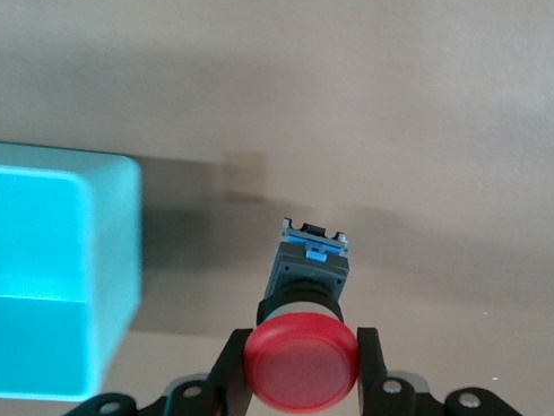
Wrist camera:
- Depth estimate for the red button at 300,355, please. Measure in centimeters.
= 13.4
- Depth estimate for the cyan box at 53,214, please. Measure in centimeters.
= 24.4
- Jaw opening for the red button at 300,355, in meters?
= 0.035
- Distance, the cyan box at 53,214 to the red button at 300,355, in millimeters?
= 188
